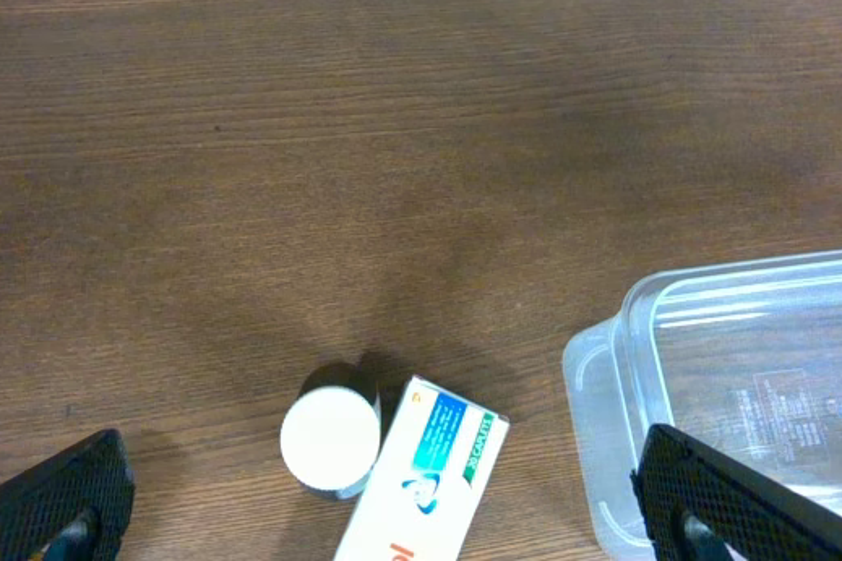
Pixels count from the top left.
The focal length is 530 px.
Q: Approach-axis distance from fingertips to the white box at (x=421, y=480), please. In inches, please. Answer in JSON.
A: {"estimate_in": 3.8}
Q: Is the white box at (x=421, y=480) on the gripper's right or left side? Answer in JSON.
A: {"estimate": "right"}
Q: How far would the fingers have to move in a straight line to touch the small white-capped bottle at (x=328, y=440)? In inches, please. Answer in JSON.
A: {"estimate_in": 2.6}
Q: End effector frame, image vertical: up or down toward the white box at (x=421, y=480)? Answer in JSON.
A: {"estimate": "down"}
